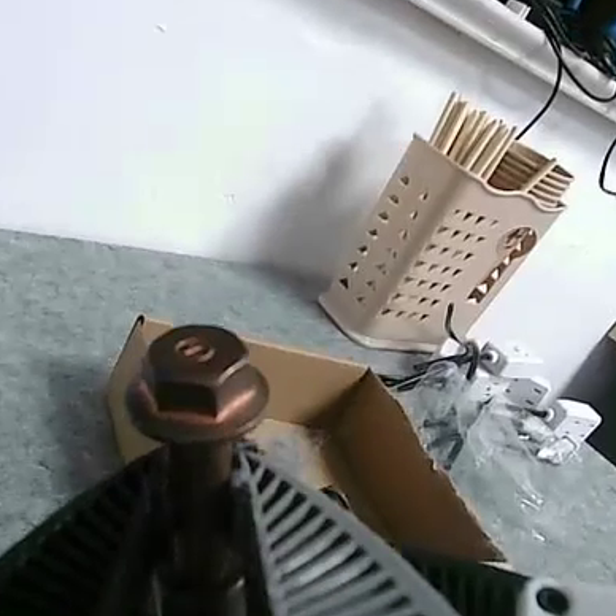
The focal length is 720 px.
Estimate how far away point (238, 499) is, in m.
0.11
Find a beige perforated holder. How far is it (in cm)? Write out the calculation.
Position in the image: (443, 238)
Edges: (381, 347), (483, 182)
Span in pixels = sqrt((483 - 381)^2 + (347 - 182)^2) = 194 px
Real span: about 14.9 cm
Depth = focal length * real span / span in pixels = 720 * 14.9 / 194 = 55.3 cm
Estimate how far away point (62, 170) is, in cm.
47.2
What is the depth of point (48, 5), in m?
0.41
